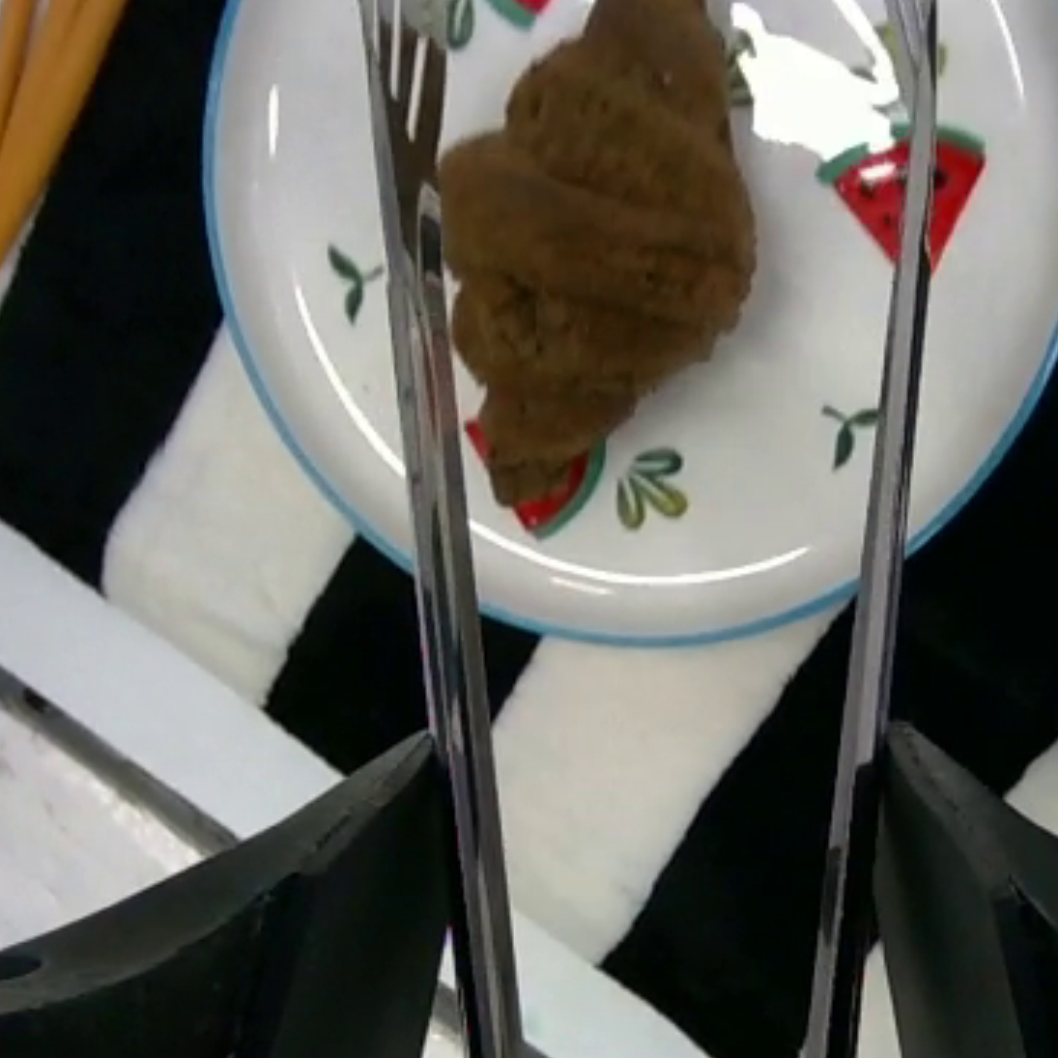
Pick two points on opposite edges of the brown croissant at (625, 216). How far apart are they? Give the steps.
Actual size: about 6.3 cm
Edges: (444, 243), (748, 198)
Apparent size = sqrt((748 - 444)^2 + (243 - 198)^2) = 307 px
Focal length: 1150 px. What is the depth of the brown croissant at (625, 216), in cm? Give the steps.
Depth = focal length * actual size / apparent size = 1150 * 6.3 / 307 = 23.6 cm
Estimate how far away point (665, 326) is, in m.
0.235
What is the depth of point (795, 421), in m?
0.270
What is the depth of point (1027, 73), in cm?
24.0
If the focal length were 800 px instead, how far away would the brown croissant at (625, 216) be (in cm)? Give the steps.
Depth = focal length * actual size / apparent size = 800 * 6.3 / 307 = 16.4 cm
